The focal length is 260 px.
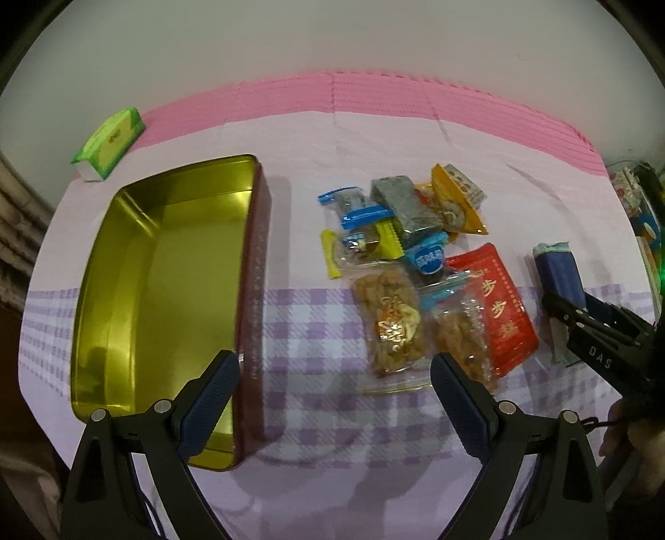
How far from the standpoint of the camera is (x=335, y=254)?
202 mm

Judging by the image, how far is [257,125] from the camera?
0.910 feet

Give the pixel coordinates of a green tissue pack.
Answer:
(109, 143)

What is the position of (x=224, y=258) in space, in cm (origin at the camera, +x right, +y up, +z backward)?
(-9.4, 2.0, -20.6)

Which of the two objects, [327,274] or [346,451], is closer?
[346,451]

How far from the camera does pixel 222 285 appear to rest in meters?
0.197

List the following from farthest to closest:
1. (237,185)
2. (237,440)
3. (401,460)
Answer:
(237,185) → (401,460) → (237,440)

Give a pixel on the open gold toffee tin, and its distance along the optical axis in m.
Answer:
(162,291), 0.196 m

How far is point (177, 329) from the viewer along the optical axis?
0.603ft

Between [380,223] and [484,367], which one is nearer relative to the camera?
[484,367]

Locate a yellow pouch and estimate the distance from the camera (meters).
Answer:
(457, 204), 0.180 meters

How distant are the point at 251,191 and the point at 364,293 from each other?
111 mm

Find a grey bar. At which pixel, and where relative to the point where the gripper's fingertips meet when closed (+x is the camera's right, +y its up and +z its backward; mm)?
(403, 208), offset (56, 93, -61)

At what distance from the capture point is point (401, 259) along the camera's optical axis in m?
0.189

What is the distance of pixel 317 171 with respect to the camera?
24.1 cm

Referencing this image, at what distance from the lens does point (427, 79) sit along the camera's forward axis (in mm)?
325

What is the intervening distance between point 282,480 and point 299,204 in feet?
0.754

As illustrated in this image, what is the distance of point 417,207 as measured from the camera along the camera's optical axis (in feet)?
0.631

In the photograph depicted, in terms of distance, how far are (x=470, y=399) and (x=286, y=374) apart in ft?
0.430

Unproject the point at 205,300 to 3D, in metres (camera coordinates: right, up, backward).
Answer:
(-0.105, -0.016, -0.192)

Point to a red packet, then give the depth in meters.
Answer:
[497, 305], 0.175 meters

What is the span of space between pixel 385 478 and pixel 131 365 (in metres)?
0.232
